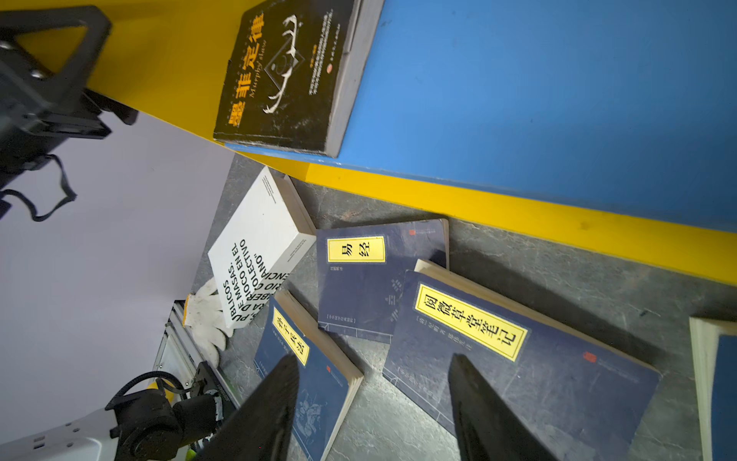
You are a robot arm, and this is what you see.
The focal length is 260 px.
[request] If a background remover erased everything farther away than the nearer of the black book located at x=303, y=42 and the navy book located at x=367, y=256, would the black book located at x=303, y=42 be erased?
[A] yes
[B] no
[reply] B
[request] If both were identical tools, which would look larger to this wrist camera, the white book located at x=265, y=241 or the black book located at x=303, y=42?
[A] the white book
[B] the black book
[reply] B
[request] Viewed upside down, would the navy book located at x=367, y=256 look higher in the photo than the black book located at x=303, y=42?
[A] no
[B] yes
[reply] B
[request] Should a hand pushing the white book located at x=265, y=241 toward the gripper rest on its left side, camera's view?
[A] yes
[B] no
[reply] A
